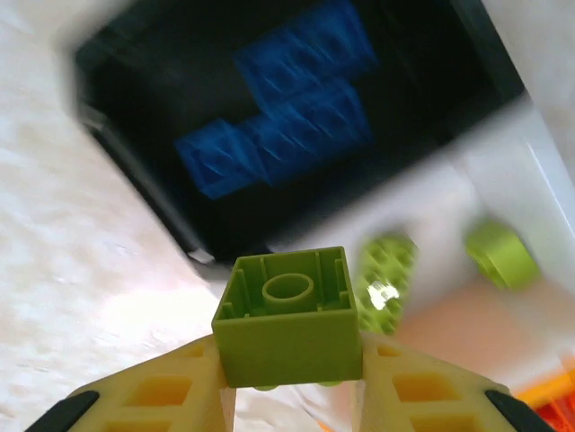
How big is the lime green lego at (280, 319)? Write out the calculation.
True span ≈ 3.2 cm
Edge pixels: (212, 327), (357, 312)
Span in the image = √((357 - 212)² + (327 - 312)²) = 146 px
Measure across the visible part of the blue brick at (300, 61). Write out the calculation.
True span ≈ 6.5 cm
Edge pixels: (251, 88), (362, 28)
Span in the image = √((362 - 251)² + (88 - 28)²) = 126 px
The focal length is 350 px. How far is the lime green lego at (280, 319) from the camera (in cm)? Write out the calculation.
Depth = focal length × true span / span in the image = 350 × 3.2 / 146 = 7.7 cm
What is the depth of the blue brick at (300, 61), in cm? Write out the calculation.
Depth = focal length × true span / span in the image = 350 × 6.5 / 126 = 18.1 cm
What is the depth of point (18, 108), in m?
0.220
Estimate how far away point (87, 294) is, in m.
0.254
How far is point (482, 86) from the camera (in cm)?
14.0
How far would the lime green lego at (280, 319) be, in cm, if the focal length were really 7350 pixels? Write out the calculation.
Depth = focal length × true span / span in the image = 7350 × 3.2 / 146 = 161.1 cm
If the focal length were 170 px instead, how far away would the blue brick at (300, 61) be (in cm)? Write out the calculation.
Depth = focal length × true span / span in the image = 170 × 6.5 / 126 = 8.8 cm
